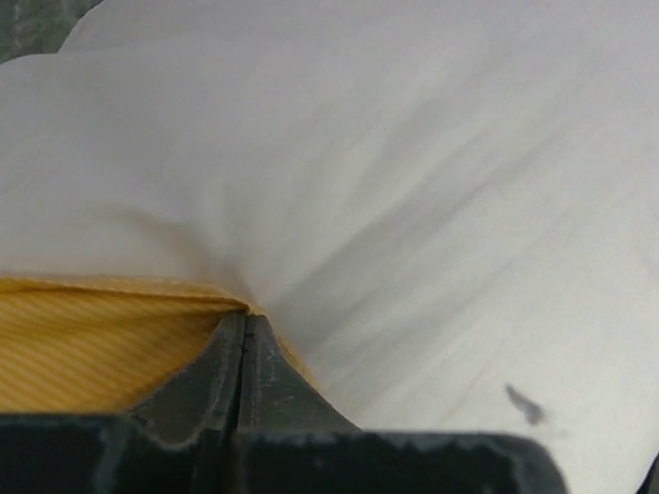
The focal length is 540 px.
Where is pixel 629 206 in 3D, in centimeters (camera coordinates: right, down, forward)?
(10.9, -1.5, 20.8)

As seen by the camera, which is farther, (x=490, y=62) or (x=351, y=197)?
(x=490, y=62)

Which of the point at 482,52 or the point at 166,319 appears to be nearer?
the point at 166,319

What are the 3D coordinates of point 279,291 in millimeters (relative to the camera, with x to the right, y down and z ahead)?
(-15, 13, 157)

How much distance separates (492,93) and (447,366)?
9.6cm

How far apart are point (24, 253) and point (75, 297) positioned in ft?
0.062

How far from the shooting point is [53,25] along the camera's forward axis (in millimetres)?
266

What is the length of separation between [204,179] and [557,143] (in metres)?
0.127

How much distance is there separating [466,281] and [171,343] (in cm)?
9.5

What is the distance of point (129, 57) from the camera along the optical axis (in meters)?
0.157

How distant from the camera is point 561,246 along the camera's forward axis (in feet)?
0.631

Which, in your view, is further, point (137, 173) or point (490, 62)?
point (490, 62)

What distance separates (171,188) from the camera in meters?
0.150

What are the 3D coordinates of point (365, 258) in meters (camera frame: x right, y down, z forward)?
(0.011, 0.004, 0.167)

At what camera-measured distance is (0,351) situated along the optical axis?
4.50 inches

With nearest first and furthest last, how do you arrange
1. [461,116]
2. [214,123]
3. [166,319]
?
[166,319] < [214,123] < [461,116]

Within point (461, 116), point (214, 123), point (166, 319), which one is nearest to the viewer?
point (166, 319)

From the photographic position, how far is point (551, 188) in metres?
0.196

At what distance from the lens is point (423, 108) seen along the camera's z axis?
18.3cm

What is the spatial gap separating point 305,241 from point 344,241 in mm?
12

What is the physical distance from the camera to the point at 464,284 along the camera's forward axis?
17.6 centimetres

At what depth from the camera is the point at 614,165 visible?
208 millimetres

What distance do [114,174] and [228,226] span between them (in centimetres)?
3.5
